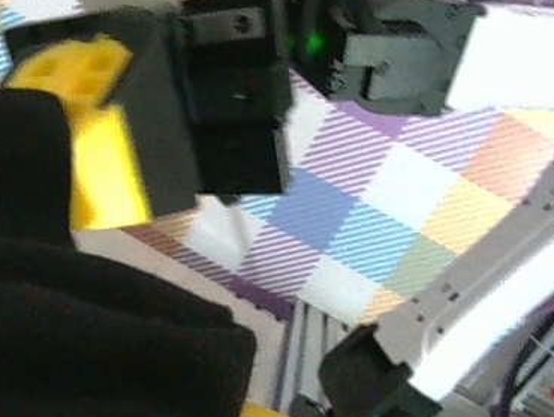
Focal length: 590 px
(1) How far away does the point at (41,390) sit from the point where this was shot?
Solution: 7.9 centimetres
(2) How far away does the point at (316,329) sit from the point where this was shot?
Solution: 77.0 centimetres
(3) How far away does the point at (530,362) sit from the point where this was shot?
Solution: 74.5 centimetres
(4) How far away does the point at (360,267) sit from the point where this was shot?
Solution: 79.9 centimetres
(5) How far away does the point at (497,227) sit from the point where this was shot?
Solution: 46.1 centimetres
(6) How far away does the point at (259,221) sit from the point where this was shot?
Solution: 79.2 centimetres
